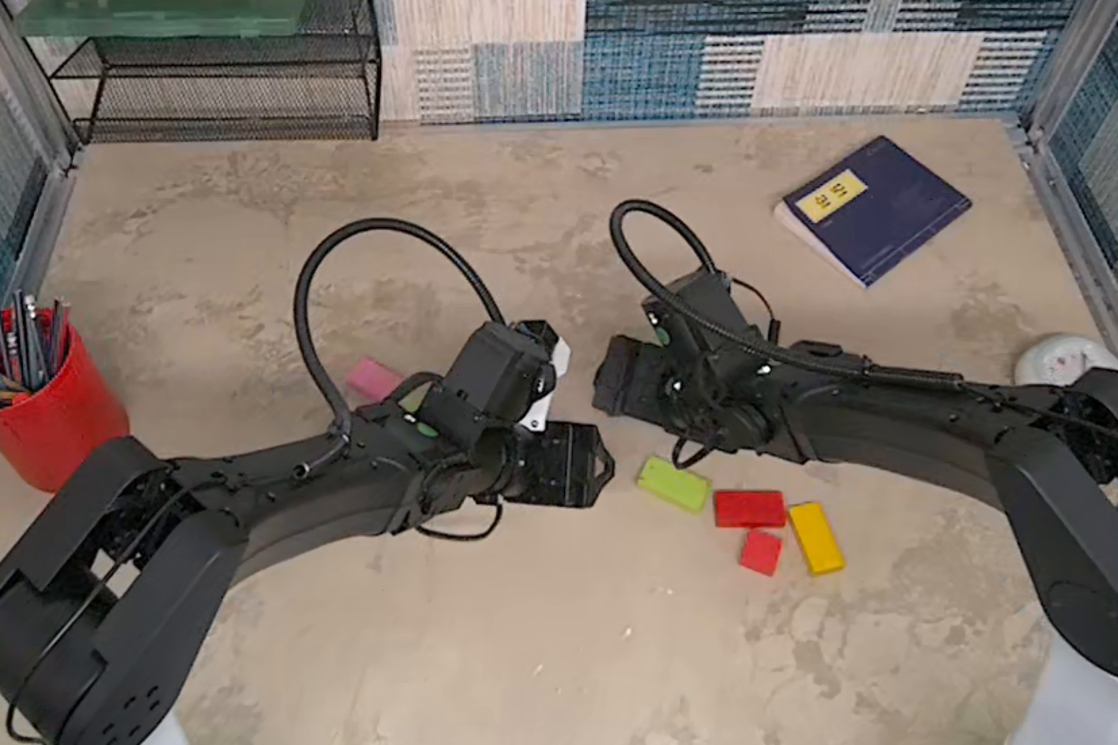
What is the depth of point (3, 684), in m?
0.47
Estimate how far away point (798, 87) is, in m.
1.25
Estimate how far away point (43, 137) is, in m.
1.23
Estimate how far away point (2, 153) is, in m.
1.15
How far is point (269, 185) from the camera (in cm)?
118.6
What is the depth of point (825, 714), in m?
0.82
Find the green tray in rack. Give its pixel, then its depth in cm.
(200, 4), 102.6 cm
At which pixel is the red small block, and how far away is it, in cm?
(761, 552), 90.5 cm
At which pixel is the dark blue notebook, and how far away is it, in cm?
(878, 204), 114.8 cm
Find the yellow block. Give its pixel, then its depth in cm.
(821, 545), 90.2 cm
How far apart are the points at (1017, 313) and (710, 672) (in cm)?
50.8
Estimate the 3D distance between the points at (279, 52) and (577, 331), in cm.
46.8
